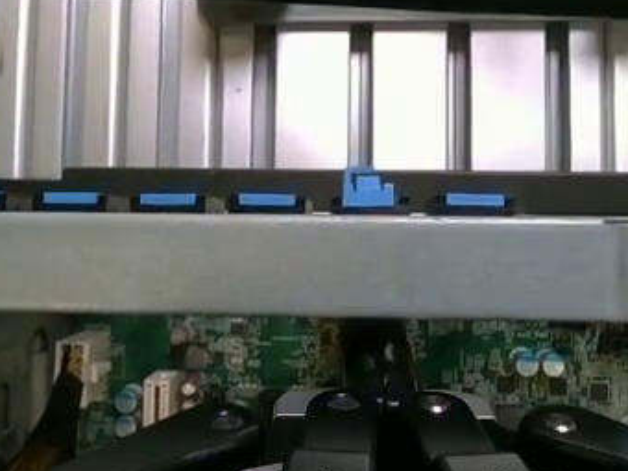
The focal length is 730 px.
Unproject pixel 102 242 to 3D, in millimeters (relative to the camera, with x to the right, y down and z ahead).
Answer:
(-35, 1, 123)

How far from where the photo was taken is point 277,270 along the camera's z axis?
0.12 metres

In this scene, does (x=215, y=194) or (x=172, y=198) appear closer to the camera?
(x=172, y=198)

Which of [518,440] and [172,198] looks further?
[172,198]

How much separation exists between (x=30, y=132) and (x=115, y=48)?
49 mm

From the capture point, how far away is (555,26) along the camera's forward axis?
28.6cm

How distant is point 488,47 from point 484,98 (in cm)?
2.1

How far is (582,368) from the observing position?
0.881 feet

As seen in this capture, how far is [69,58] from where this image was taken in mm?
295

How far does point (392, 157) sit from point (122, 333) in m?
0.12

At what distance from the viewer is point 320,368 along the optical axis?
0.28m

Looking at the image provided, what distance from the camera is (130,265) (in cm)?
12.3

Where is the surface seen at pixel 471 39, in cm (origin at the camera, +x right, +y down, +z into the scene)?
(6.4, -7.9, 28.8)

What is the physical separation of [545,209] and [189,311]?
18.5 cm

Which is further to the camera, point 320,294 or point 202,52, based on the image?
point 202,52

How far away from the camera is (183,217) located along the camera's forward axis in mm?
123

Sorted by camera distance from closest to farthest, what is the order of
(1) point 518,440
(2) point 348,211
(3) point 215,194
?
(1) point 518,440 < (2) point 348,211 < (3) point 215,194

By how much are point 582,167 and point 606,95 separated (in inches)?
1.21

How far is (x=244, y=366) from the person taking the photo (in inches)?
10.92

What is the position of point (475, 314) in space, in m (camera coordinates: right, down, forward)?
(0.026, 0.013, 0.120)

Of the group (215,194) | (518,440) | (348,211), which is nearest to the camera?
(518,440)

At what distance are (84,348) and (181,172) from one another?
7.3 cm

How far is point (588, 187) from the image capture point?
27.0 cm
